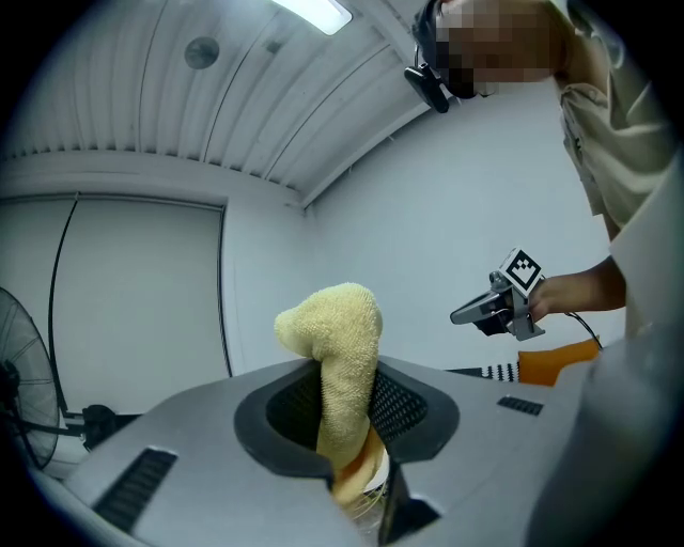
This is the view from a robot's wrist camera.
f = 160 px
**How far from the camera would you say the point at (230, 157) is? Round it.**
1.3 m

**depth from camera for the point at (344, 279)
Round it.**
1.7 m

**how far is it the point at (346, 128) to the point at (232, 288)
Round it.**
1.9 m

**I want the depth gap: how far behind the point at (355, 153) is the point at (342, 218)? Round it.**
0.4 m

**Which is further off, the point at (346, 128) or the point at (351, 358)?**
the point at (346, 128)

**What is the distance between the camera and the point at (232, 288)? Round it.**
1.3 m

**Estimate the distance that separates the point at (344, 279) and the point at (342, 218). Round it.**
0.7 m

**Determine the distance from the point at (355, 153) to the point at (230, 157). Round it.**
1.3 m

